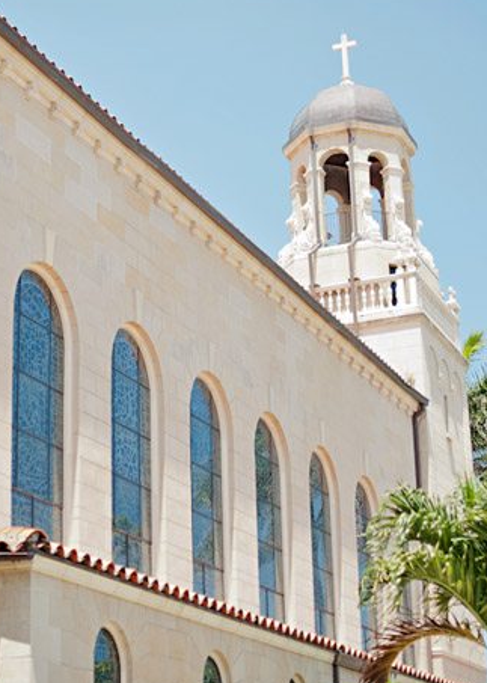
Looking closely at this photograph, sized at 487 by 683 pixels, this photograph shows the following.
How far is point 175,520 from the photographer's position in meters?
20.1

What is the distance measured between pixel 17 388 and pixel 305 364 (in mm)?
9942

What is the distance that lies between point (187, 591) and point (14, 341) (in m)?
3.80

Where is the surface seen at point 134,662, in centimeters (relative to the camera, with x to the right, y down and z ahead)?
(-125, 369, 1580)

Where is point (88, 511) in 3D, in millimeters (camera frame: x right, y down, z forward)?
(-2015, 2211, 17861)

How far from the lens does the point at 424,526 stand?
17.6m

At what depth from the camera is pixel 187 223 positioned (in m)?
22.1

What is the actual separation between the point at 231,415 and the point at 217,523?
6.01ft

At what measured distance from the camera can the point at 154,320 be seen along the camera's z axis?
20580 mm

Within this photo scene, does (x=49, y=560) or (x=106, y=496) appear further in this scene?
(x=106, y=496)

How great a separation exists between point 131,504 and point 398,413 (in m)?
13.2

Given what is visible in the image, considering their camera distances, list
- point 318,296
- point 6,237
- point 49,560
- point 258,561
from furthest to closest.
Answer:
point 318,296, point 258,561, point 6,237, point 49,560

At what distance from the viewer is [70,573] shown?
47.6 ft

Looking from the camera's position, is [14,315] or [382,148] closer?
[14,315]

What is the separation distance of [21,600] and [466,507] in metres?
6.14

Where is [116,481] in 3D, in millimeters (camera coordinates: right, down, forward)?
(-1755, 1944, 19076)

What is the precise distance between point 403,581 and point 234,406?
5755mm

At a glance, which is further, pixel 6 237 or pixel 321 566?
pixel 321 566

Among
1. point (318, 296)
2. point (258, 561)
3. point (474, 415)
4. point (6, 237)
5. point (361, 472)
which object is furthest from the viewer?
point (474, 415)

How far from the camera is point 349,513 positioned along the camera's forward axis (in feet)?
88.6

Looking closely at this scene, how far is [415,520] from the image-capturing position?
1773 centimetres

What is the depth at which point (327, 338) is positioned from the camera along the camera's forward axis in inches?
1079

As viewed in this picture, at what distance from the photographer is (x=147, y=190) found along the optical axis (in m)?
20.9
